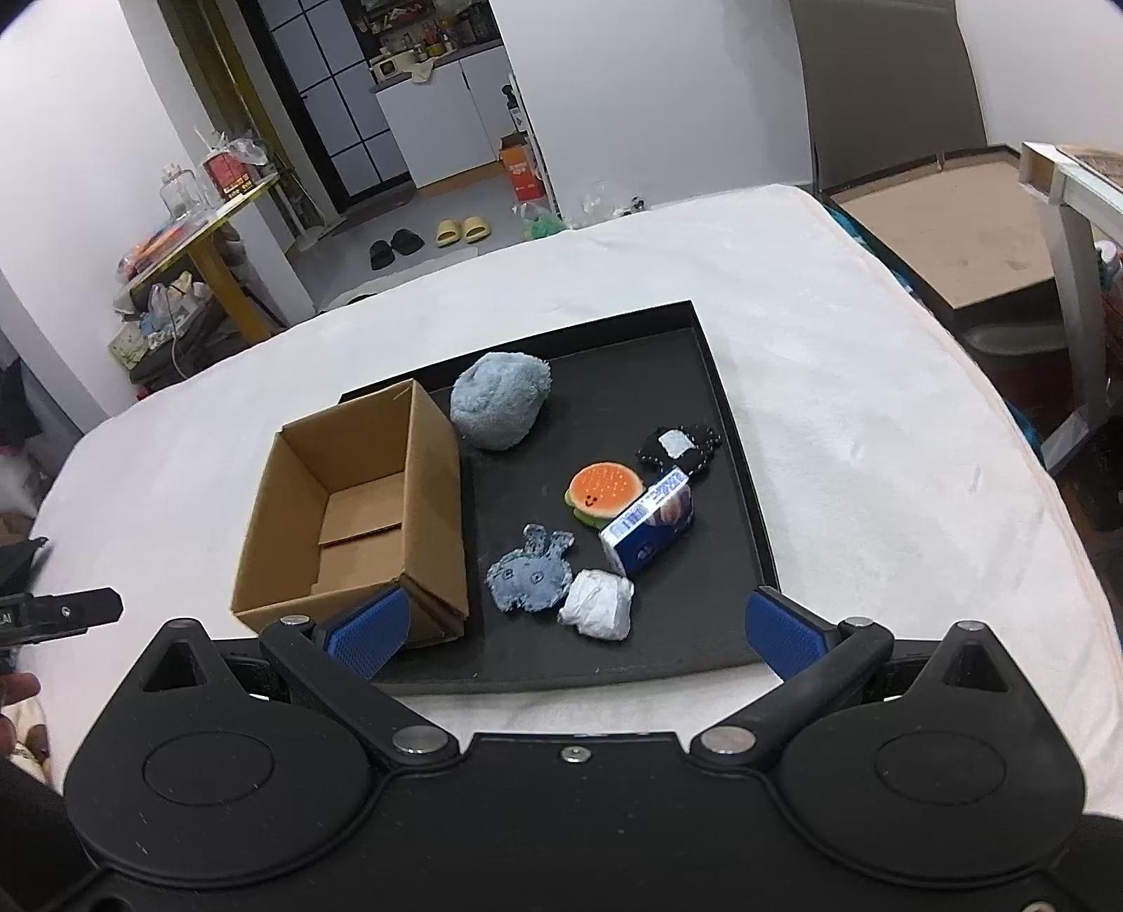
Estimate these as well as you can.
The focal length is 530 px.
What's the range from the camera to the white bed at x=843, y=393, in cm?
Approximately 39.8cm.
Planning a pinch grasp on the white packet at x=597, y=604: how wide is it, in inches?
Just about 1.6in.
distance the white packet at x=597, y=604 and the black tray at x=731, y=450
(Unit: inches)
~6.6in
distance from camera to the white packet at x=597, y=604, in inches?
Roughly 12.3in from the viewpoint.
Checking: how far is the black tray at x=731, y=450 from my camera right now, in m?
Roughly 0.398m from the viewpoint.
